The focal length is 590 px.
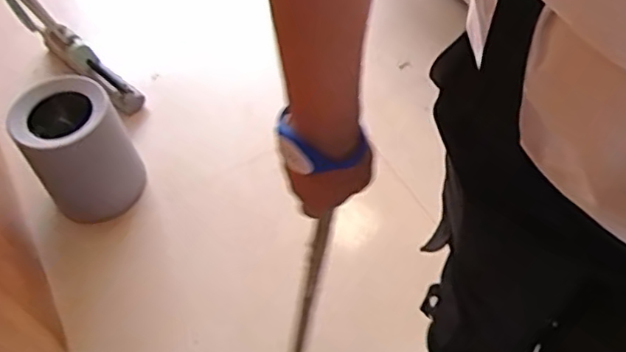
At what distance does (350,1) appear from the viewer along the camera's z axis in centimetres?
39.8

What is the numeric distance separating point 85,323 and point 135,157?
15.56 inches

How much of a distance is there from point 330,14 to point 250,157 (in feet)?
3.396

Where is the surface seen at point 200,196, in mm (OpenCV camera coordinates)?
(-257, 47, 1363)

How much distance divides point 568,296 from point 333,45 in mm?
366

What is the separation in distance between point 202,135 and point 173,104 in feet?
0.385

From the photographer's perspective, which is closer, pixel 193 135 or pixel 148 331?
pixel 148 331

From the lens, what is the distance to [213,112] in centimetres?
149.3

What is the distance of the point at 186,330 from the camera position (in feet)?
3.864

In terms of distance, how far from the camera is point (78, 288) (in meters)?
1.189

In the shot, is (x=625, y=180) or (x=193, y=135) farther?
(x=193, y=135)

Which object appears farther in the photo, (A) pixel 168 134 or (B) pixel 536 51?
(A) pixel 168 134

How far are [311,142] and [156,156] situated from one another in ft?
3.334

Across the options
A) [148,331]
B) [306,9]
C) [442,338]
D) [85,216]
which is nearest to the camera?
[306,9]

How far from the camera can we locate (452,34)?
137.0cm

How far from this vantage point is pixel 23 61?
1761mm

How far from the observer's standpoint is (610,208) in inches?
13.95

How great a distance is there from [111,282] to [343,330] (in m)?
0.478

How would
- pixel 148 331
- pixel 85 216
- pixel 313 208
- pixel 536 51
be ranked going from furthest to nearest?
pixel 85 216, pixel 148 331, pixel 313 208, pixel 536 51

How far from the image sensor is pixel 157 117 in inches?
57.14

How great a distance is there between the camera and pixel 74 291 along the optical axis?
1.181 meters

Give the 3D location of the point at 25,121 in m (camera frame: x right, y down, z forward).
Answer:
(-0.544, -0.103, 1.146)

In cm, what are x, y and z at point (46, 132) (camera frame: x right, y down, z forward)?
(-52.9, -8.8, 119.9)
